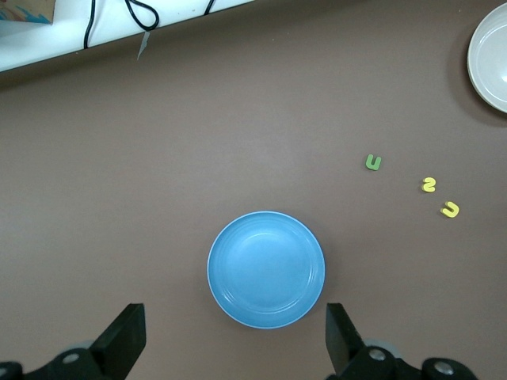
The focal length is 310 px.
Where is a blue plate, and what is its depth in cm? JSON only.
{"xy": [266, 267], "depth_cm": 53.3}
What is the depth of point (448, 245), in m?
0.526
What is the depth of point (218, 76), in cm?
55.0
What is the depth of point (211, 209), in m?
0.545
